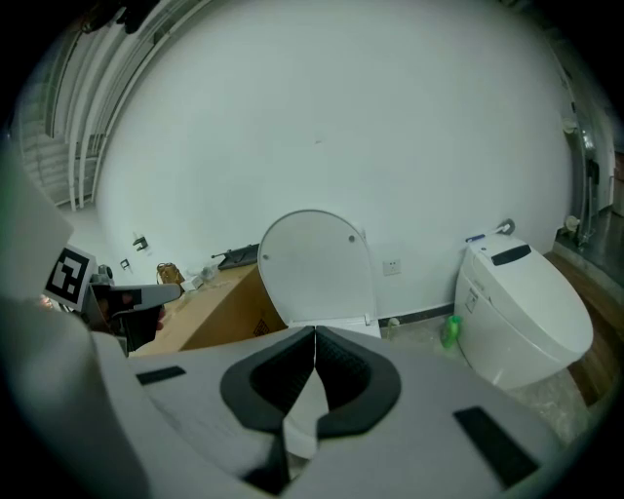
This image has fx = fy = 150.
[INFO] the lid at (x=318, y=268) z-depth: 45cm
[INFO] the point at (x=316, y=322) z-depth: 52cm
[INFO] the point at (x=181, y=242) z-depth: 82cm
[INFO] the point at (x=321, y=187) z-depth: 56cm
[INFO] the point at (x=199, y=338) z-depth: 31cm
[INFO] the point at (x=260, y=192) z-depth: 61cm
